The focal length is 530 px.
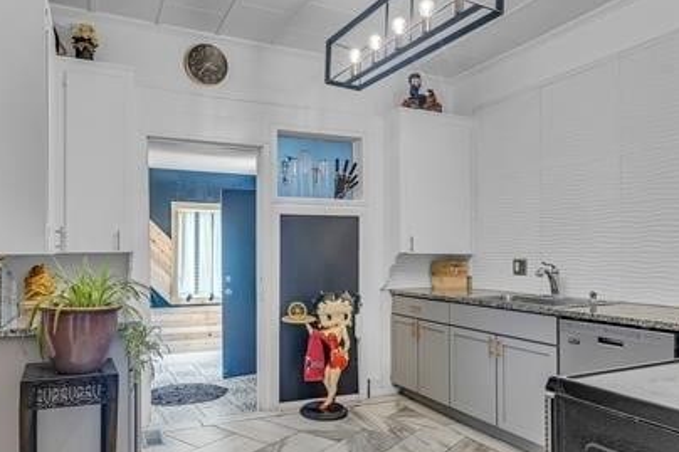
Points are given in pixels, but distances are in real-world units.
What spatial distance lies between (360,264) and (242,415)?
1.54m

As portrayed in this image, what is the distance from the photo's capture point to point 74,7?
11.6ft

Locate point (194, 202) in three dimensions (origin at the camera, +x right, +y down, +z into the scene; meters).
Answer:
(-2.08, -0.32, 7.54)

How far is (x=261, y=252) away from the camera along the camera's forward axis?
13.6 ft

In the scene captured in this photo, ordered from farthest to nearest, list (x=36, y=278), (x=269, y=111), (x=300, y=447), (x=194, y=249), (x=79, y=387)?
(x=194, y=249), (x=269, y=111), (x=300, y=447), (x=36, y=278), (x=79, y=387)

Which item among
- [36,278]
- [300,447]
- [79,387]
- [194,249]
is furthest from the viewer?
[194,249]

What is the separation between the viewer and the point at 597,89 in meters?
3.69

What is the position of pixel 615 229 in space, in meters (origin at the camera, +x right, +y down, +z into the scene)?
(1.80, 0.03, 3.52)

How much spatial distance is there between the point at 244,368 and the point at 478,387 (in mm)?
2513

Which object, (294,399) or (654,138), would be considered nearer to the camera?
(654,138)

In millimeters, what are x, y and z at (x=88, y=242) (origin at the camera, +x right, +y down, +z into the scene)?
(-1522, 106, 3164)

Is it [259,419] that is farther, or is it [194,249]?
[194,249]

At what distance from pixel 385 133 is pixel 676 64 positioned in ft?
6.77

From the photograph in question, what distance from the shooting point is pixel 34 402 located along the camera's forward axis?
190 cm

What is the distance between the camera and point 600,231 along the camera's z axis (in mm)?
3618

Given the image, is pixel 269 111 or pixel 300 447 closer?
pixel 300 447

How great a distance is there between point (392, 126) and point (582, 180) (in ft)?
4.97

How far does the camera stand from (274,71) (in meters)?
4.23

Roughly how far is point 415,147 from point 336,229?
0.94 meters

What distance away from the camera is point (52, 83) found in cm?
294

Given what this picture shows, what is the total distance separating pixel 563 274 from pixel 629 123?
1.09 metres

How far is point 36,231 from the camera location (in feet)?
7.89

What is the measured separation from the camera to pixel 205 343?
6.79 metres
